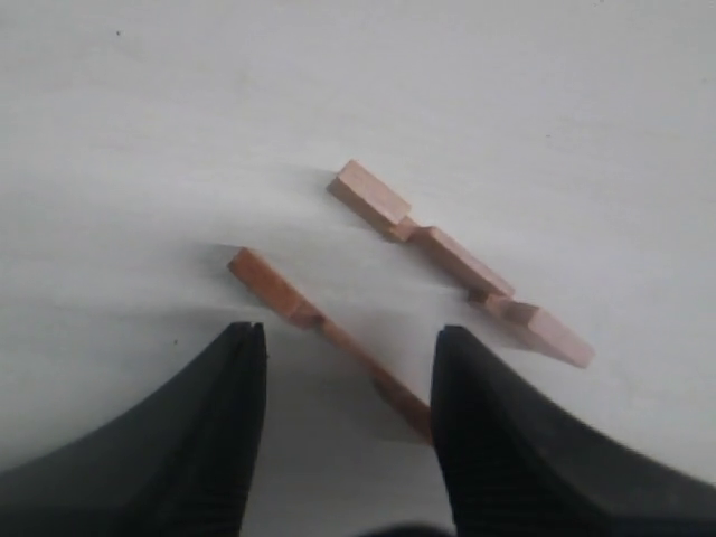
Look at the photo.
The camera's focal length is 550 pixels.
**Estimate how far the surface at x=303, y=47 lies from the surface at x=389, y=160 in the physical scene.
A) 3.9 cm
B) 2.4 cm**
A) 3.9 cm

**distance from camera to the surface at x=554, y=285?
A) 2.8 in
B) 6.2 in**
B) 6.2 in

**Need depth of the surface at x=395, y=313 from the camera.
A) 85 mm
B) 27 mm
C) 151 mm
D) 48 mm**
C) 151 mm

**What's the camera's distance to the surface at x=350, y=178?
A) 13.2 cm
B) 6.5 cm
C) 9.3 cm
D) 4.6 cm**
A) 13.2 cm

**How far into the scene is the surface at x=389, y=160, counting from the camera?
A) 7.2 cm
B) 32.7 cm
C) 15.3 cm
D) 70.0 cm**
C) 15.3 cm

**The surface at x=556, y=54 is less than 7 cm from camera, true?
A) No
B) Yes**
A) No

